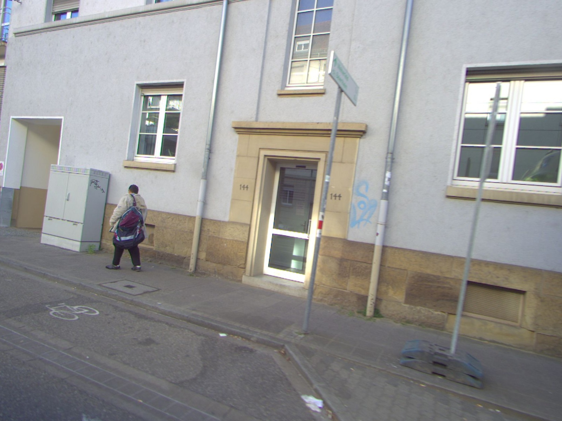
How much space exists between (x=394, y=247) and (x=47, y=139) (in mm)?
11097

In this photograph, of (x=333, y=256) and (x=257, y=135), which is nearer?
(x=333, y=256)

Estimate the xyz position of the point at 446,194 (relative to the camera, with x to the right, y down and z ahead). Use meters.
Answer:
(2.50, -0.23, 5.24)

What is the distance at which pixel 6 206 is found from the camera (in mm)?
10156

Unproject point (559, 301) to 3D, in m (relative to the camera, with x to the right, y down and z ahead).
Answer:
(3.71, 1.17, 4.57)

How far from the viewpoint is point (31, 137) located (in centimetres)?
1065

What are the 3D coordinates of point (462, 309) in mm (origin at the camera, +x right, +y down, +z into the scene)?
(2744, 1443, 5191)

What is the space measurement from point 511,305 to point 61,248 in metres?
8.86

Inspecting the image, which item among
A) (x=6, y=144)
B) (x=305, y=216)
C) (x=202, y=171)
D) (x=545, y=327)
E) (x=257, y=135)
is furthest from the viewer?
(x=6, y=144)

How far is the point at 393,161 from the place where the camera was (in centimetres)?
553

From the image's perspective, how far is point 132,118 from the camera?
813 cm

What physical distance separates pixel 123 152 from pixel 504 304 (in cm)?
803

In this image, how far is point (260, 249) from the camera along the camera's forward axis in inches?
264

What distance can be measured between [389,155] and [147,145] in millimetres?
6086

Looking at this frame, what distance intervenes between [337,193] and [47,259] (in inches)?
228

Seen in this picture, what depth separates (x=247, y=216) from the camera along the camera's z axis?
21.8ft

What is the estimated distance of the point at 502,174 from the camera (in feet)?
17.0

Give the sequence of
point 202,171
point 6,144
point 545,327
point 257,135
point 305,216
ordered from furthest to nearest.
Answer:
point 6,144 → point 305,216 → point 202,171 → point 257,135 → point 545,327

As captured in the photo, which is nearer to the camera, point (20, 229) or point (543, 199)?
point (543, 199)

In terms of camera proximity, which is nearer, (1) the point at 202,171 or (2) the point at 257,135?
(2) the point at 257,135

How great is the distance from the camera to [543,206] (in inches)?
186

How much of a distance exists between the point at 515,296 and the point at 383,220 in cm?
211

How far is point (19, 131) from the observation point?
10.3 metres
